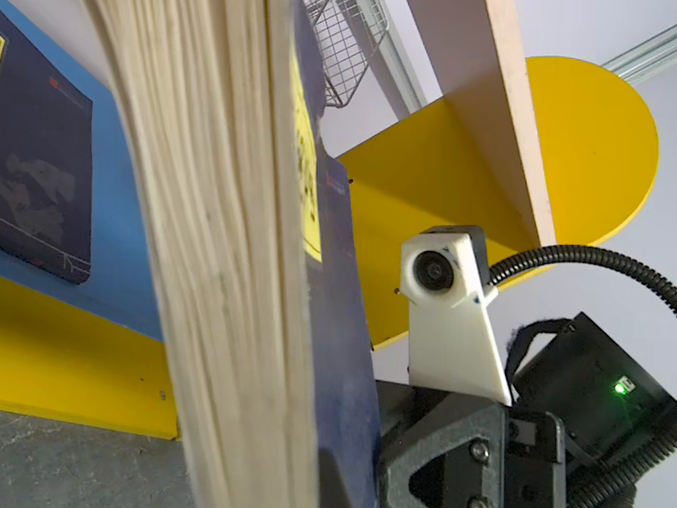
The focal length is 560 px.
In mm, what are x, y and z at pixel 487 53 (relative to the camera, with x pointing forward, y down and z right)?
(289, -97, 75)

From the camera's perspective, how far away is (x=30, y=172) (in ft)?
0.929

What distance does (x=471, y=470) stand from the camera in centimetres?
26.6

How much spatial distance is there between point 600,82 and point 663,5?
47.1 centimetres

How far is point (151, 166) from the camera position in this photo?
2.63 inches

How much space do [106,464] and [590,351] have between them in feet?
1.272

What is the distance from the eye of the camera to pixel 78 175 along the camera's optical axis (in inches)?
12.73

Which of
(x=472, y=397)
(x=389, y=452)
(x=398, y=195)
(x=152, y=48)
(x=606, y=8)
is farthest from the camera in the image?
(x=606, y=8)

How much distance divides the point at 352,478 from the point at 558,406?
7.07 inches

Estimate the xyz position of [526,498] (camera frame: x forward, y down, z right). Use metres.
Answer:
(0.278, 0.098, 0.080)

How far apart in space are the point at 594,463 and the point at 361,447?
0.590 ft

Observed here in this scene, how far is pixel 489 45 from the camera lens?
0.274m

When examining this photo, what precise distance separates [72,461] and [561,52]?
855mm

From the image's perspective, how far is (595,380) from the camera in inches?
13.14

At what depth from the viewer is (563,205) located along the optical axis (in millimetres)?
530

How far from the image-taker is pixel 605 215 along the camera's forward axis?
1.690ft

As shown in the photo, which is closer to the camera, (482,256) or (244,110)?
(244,110)

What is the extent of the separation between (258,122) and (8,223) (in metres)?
0.248

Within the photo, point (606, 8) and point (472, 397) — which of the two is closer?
point (472, 397)

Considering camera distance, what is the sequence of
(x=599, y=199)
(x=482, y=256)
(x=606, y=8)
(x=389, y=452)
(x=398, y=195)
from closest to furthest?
(x=389, y=452), (x=482, y=256), (x=599, y=199), (x=398, y=195), (x=606, y=8)

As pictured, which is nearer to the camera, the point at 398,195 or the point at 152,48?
the point at 152,48

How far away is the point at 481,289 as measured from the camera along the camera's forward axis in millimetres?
294

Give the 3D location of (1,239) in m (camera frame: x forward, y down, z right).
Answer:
(0.254, -0.006, -0.165)
